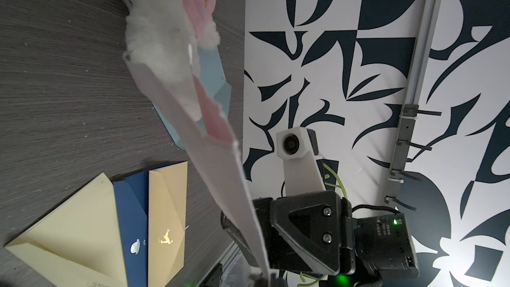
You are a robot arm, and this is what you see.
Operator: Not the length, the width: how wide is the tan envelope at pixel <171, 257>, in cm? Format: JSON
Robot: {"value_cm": 5.8}
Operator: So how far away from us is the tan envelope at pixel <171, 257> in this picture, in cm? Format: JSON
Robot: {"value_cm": 38.6}
